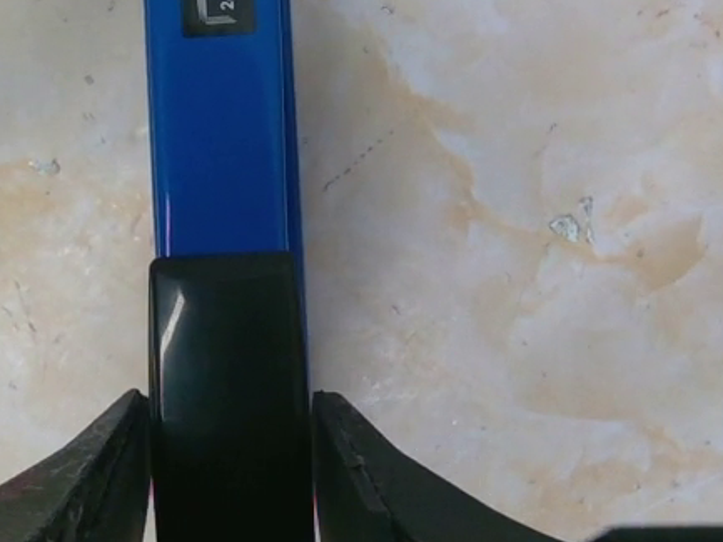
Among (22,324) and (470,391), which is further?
(470,391)

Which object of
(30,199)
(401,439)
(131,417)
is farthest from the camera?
(401,439)

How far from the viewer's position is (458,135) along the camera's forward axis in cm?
17.9

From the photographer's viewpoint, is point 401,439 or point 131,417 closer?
point 131,417

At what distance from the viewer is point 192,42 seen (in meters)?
0.124

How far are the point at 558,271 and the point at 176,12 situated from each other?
4.40 inches

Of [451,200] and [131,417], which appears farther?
[451,200]

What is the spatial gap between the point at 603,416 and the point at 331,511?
109 mm

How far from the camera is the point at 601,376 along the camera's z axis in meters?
0.193

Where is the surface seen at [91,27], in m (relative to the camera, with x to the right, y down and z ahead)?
(-0.063, -0.057, 0.162)

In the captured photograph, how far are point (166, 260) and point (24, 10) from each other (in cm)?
8.3

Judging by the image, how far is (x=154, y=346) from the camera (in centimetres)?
11.9

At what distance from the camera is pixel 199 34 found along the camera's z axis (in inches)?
4.90

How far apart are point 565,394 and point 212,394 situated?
107mm

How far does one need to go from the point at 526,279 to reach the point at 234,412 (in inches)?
3.70

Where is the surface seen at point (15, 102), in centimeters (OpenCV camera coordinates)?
(-8.1, -4.0, 16.1)

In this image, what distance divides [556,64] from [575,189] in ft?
0.098

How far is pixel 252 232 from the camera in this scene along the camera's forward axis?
124 mm

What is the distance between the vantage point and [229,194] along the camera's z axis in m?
0.124

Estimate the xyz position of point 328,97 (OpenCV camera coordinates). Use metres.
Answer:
(-0.008, -0.041, 0.173)

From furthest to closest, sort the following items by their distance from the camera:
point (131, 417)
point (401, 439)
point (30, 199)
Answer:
point (401, 439) > point (30, 199) > point (131, 417)

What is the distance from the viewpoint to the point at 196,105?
12.4 centimetres

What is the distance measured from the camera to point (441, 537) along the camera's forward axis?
7.5 centimetres
